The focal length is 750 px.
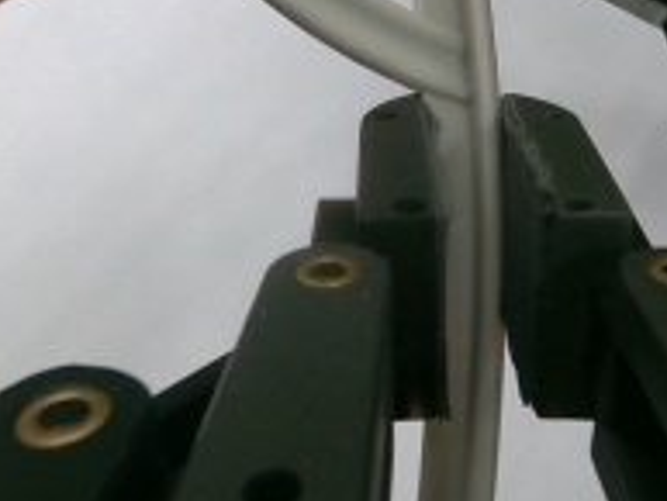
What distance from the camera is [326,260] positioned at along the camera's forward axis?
0.081 meters

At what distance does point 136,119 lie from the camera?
416 mm

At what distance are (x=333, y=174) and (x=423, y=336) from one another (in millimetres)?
321

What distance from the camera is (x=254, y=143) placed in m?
0.412

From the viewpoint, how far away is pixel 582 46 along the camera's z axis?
478 mm

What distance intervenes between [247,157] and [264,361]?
13.67 inches

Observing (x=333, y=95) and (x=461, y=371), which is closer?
(x=461, y=371)

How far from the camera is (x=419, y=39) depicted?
102 mm

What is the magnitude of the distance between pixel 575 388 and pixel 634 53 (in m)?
0.454

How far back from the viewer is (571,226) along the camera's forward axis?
80 mm

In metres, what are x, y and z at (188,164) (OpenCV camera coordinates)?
(-0.074, -0.045, 0.401)

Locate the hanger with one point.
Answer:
(461,164)

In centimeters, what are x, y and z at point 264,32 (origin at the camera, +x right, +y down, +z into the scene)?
(-4.1, -13.2, 45.9)

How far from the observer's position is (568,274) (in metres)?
0.082

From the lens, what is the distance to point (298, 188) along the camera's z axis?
0.398 m

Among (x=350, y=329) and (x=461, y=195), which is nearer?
(x=350, y=329)

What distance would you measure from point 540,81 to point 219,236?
8.84 inches

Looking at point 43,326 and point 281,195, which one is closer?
point 43,326
